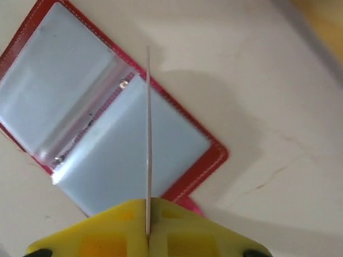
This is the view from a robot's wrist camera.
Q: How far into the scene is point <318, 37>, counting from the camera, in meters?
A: 0.172 m
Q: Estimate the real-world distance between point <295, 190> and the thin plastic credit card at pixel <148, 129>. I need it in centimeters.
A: 9.5 cm
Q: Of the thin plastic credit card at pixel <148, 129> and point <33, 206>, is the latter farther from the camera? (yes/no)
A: yes
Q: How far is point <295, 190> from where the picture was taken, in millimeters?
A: 196 mm
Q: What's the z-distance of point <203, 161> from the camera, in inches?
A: 7.8 in
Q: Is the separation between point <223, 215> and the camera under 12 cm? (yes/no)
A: no
